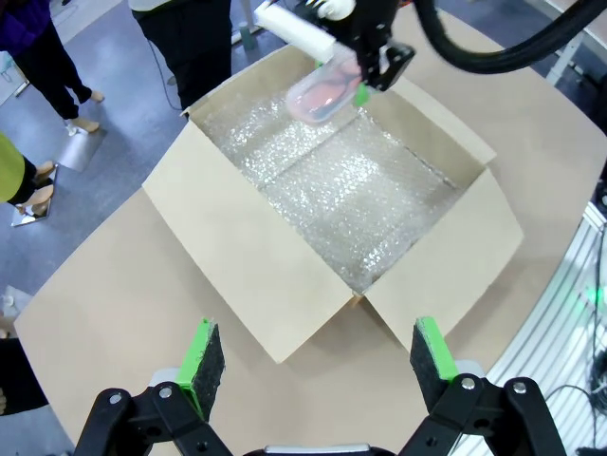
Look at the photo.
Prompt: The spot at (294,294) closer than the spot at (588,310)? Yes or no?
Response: Yes.

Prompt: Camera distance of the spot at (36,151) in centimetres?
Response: 174.3

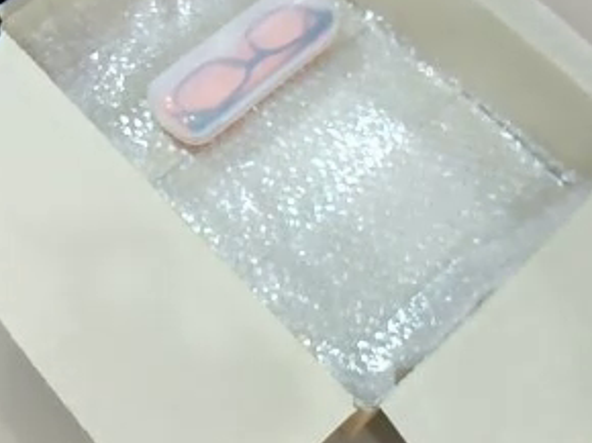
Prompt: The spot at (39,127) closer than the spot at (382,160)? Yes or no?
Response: Yes.

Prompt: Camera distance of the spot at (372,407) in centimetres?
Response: 40.0

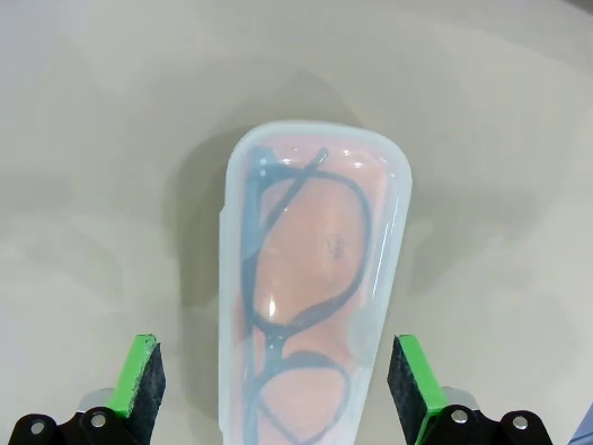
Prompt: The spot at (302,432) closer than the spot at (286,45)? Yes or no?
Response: No.

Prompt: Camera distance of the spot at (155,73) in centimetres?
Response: 13.4

